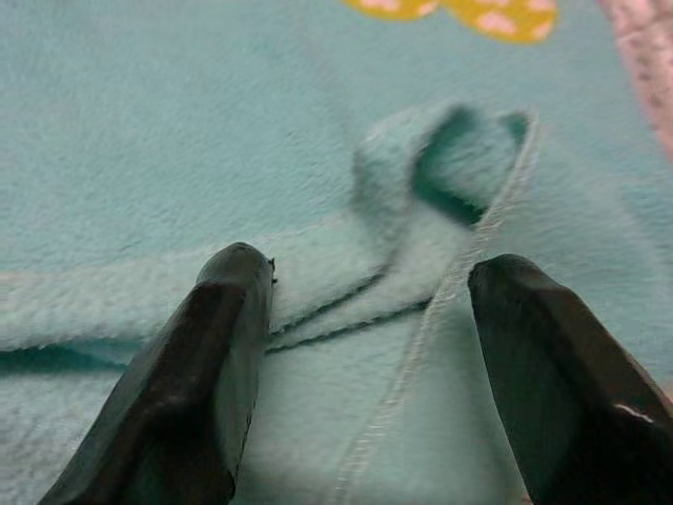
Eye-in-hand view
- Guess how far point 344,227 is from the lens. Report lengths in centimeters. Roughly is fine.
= 11
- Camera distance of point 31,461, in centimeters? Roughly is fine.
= 8
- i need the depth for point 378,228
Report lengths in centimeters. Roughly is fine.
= 11
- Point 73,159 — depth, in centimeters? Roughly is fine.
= 12
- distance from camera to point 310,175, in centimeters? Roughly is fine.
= 13
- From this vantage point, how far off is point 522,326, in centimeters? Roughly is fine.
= 8
